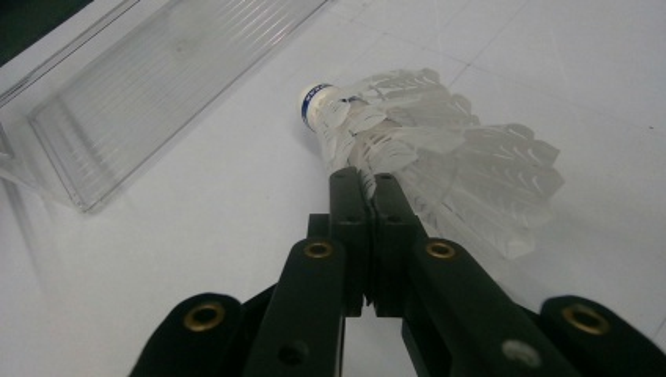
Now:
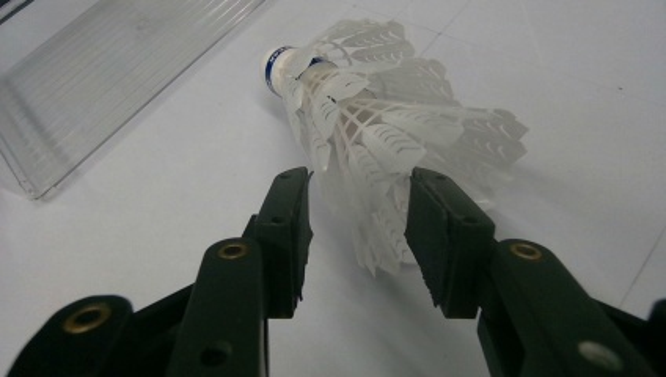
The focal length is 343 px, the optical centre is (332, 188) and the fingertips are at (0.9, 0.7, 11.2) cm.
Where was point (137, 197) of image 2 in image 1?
[176, 214]
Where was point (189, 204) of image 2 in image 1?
[225, 224]
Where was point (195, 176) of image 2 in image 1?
[231, 197]
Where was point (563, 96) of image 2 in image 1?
[592, 133]
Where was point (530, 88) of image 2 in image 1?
[558, 123]
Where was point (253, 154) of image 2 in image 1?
[285, 178]
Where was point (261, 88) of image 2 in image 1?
[294, 115]
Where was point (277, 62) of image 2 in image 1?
[313, 100]
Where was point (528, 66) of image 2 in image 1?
[557, 101]
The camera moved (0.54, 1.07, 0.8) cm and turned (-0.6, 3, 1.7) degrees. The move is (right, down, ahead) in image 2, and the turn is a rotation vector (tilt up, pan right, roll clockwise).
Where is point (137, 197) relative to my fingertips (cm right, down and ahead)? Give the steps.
Same point in image 1: (176, 214)
Lens distortion: small
With the camera's turn undone = (176, 214) rotated by (0.6, -3, -1.7) degrees = (155, 216)
Disparity in y = 216 − 197 = 19 px
Pixels from centre = 216 − 188 = 28 px
Depth = (focal length × move down − pixels from centre × move ahead) ÷ disparity = (343 × 1.07 − 28 × 0.8) ÷ 19 = (367.01 − 22.4) ÷ 19 = 344.61 ÷ 19 = 18.1 cm
Right of the camera = (x − centre x) × depth ÷ focal length = (137 − 332) × 18.1 ÷ 343 = -10.3 cm
Down from the camera = (y − centre y) × depth ÷ focal length = (197 − 188) × 18.1 ÷ 343 = 0.5 cm
From the fingertips = (right, down, depth) − fingertips = (-10.3, 0.5, 18.1) − (0.9, 0.7, 11.2) = (-11.2, -0.2, 6.9) cm
Between the fingers? no
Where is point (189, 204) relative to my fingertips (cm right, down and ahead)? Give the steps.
Same point in image 1: (225, 224)
Lens distortion: small
With the camera's turn undone = (225, 224) rotated by (0.6, -3, -1.7) degrees = (206, 224)
Disparity in y = 224 − 204 = 20 px
Pixels from centre = 224 − 188 = 36 px
Depth = (focal length × move down − pixels from centre × move ahead) ÷ disparity = (343 × 1.07 − 36 × 0.8) ÷ 20 = (367.01 − 28.8) ÷ 20 = 338.21 ÷ 20 = 16.9 cm
Right of the camera = (x − centre x) × depth ÷ focal length = (189 − 332) × 16.9 ÷ 343 = -7.0 cm
Down from the camera = (y − centre y) × depth ÷ focal length = (204 − 188) × 16.9 ÷ 343 = 0.8 cm
From the fingertips = (right, down, depth) − fingertips = (-7.0, 0.8, 16.9) − (0.9, 0.7, 11.2) = (-7.9, 0.1, 5.7) cm
Between the fingers? no
